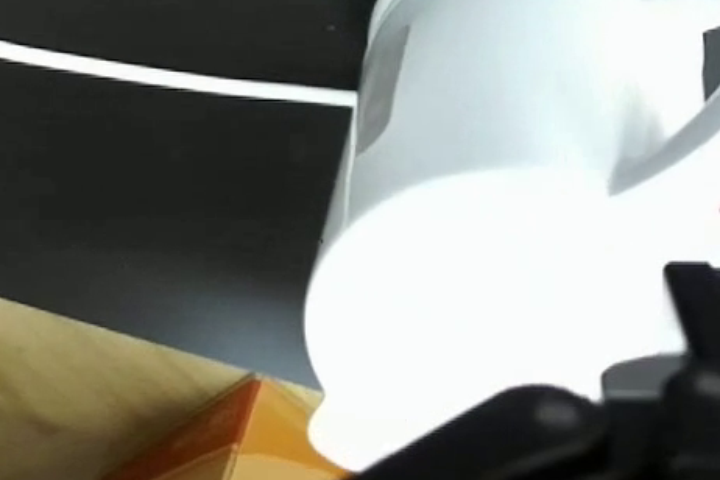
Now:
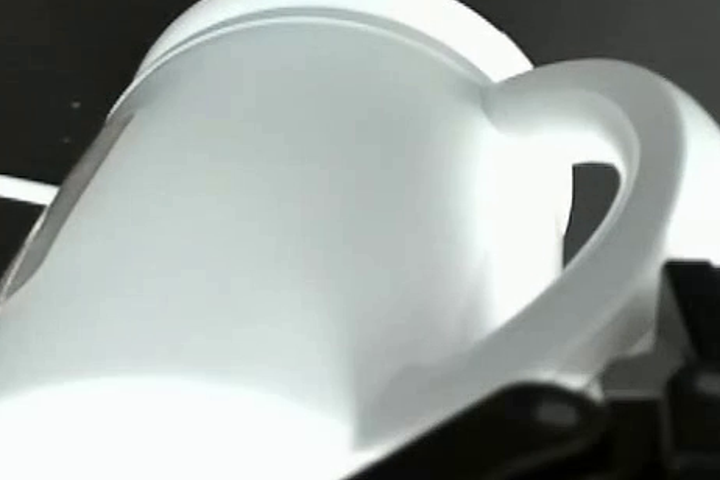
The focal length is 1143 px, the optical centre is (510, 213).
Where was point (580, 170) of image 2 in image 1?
[711, 34]
